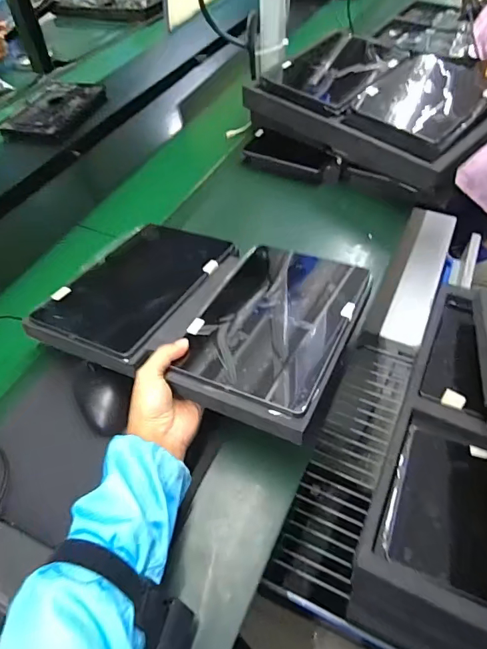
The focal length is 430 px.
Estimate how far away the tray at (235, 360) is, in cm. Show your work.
Edge pixels: (29, 313), (309, 426)
Real span: about 39.2 cm
Apparent span = sqrt((309 - 29)^2 + (426 - 313)^2) = 302 px
Distance = focal length * real span / apparent span = 430 * 39.2 / 302 = 55.8 cm
